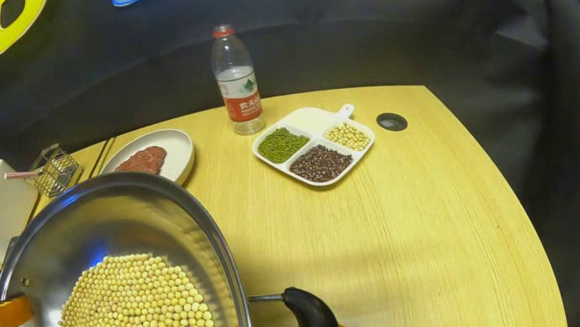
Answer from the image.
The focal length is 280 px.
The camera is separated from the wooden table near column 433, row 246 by 26.8 cm.
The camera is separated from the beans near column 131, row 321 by 15.5 cm.
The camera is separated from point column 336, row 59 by 51.6 cm.
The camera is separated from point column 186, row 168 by 39.6 cm.
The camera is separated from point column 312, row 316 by 10.3 cm.
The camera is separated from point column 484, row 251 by 24.8 cm.
